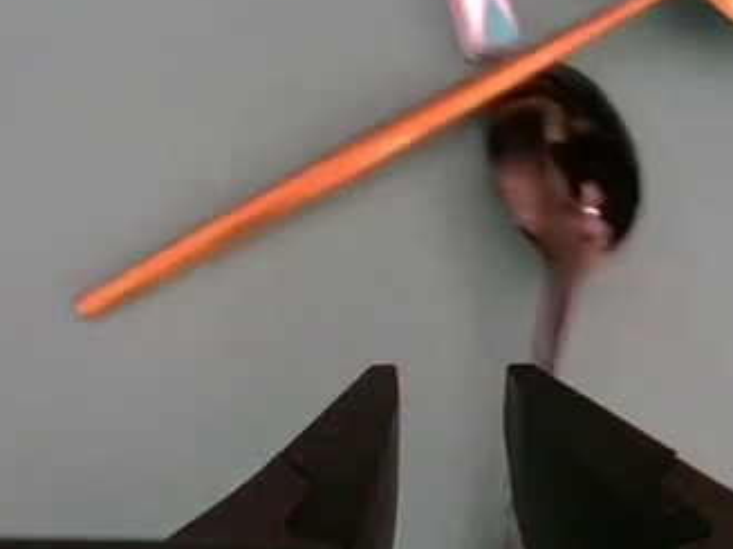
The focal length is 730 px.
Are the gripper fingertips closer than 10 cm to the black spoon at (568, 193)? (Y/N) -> Y
